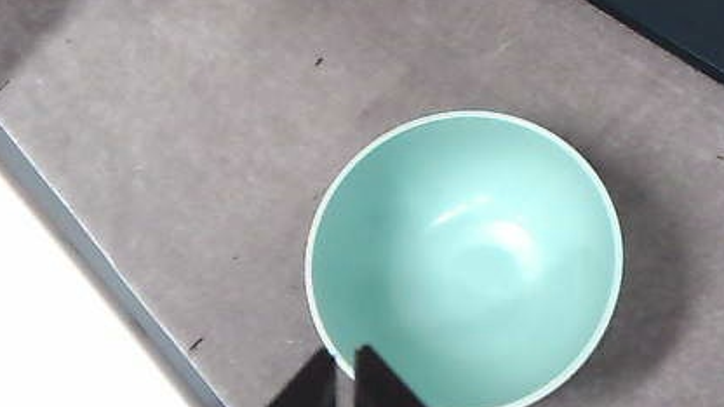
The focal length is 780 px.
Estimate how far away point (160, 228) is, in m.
0.41
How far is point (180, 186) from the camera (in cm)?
41.6
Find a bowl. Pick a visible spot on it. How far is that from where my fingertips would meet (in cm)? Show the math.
Where the fingertips would meet: pixel (347, 374), depth ~ 12.3 cm
Bowl: pixel (463, 253), depth ~ 34.8 cm
Forward = object depth - fingertip depth = 34.8 - 12.3 = 22.5 cm
Right of the fingertips ~ 5.4 cm
Down from the fingertips ~ 0.0 cm
Straight-line distance = sqrt(forward**2 + right**2 + down**2) = sqrt(22.5**2 + 5.4**2 + 0.0**2) = 23.1 cm
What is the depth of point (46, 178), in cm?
44.7
